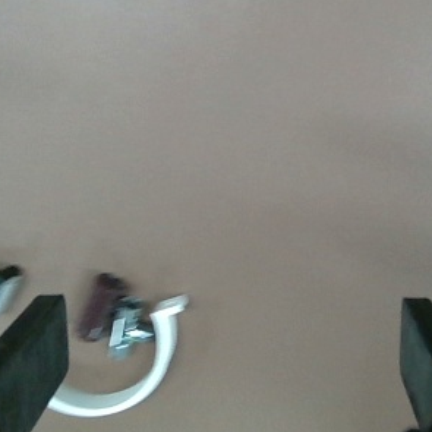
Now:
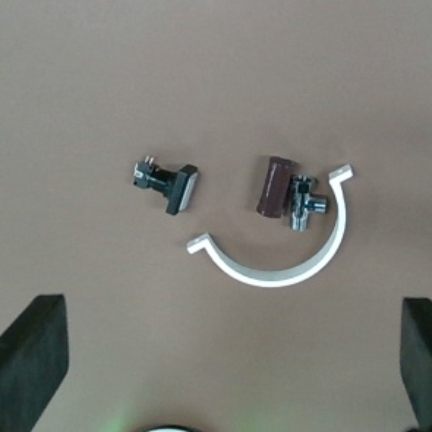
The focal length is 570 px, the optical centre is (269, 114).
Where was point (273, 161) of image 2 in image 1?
[100, 281]
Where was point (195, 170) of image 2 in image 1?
[18, 273]
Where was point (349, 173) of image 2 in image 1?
[180, 307]
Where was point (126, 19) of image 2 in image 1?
out of view
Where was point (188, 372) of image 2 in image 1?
out of view
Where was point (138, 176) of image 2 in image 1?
out of view
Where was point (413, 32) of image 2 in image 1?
[272, 167]
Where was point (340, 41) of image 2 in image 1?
[192, 163]
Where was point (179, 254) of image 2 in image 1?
out of view
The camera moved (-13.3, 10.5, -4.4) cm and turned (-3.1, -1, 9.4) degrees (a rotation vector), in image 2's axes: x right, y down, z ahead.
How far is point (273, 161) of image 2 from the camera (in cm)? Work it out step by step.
Match in image 1: (100, 281)
Lens distortion: small
Without the rotation = (100, 281) rotated by (3.1, 1, -9.4) degrees = (140, 271)
Parallax in x = 140 − 273 = -133 px
Pixels from centre = 140 − 269 = -129 px
Depth = (focal length × move right − pixels from centre × move ahead) ÷ parallax = (570 × (-13.3) − (-129) × (-4.4)) ÷ (-133) = (-7581 − 567.6) ÷ (-133) = -8148.6 ÷ (-133) = 61.3 cm
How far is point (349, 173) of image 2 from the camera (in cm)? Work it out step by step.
Match in image 1: (180, 307)
Lens distortion: small
Without the rotation = (180, 307) rotated by (3.1, 1, -9.4) degrees = (221, 284)
Parallax in x = 221 − 349 = -128 px
Pixels from centre = 221 − 269 = -48 px
Depth = (focal length × move right − pixels from centre × move ahead) ÷ parallax = (570 × (-13.3) − (-48) × (-4.4)) ÷ (-128) = (-7581 − 211.2) ÷ (-128) = -7792.2 ÷ (-128) = 60.9 cm
